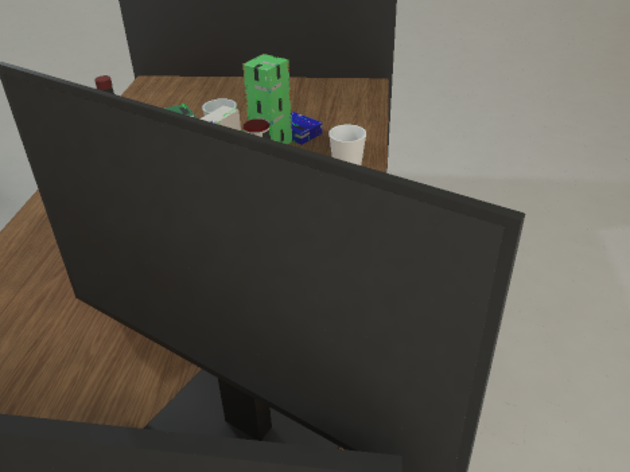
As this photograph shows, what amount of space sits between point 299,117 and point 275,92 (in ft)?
0.527

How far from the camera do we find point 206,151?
481mm

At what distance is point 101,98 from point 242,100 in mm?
1048

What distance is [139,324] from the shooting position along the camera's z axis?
2.380 feet

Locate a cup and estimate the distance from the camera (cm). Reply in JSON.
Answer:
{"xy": [347, 148], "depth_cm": 116.0}

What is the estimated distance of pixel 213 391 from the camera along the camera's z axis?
0.793m

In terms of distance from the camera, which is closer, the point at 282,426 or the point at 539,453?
the point at 282,426

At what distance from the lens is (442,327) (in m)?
0.442

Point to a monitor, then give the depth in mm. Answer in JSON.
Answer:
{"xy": [277, 276], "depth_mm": 518}

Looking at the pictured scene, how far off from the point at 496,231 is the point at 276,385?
1.078ft

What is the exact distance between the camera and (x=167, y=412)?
0.769m

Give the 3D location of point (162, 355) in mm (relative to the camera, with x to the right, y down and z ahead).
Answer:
(-221, 173, 856)

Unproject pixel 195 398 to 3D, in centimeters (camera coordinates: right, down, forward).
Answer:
(-15.7, 21.4, 78.5)

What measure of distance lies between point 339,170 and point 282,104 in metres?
0.895

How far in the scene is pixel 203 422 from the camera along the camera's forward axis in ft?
2.479

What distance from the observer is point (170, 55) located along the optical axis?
5.416 ft

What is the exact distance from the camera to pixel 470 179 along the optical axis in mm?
2387

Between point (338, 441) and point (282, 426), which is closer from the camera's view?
point (338, 441)

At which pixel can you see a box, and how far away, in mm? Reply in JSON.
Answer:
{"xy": [269, 94], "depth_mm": 1225}
